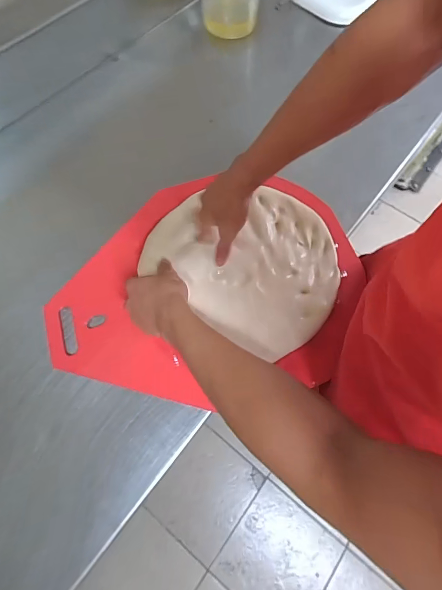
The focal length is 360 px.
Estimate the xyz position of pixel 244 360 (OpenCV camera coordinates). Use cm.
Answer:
(2.4, 6.2, 36.0)

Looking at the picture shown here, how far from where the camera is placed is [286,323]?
0.55 m

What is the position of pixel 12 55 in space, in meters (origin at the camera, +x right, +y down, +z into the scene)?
(-0.364, -0.420, 0.622)

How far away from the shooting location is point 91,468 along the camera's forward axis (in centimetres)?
50.6

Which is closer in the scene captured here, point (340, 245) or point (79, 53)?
point (340, 245)

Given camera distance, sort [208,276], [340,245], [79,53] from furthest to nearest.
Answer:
[79,53] > [340,245] > [208,276]

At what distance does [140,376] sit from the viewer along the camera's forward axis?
0.53 m

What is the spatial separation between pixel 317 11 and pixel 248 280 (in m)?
0.73

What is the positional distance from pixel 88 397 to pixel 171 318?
8.81 inches

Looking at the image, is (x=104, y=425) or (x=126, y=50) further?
(x=126, y=50)

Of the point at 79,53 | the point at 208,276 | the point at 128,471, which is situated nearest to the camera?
the point at 128,471

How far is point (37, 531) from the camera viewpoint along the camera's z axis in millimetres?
477

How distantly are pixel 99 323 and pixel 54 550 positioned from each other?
0.27 meters

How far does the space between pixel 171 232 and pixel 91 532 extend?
405 millimetres

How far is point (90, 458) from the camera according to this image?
1.680 feet

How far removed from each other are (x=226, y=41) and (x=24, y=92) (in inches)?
18.44

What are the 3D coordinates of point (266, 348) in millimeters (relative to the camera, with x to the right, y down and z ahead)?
(67, 75, 530)

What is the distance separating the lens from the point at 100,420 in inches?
21.00

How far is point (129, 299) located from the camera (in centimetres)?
48.5

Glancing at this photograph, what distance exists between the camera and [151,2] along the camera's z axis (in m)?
0.74

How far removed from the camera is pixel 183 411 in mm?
524

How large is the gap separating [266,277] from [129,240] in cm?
23.8

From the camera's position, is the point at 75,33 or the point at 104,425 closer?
the point at 104,425
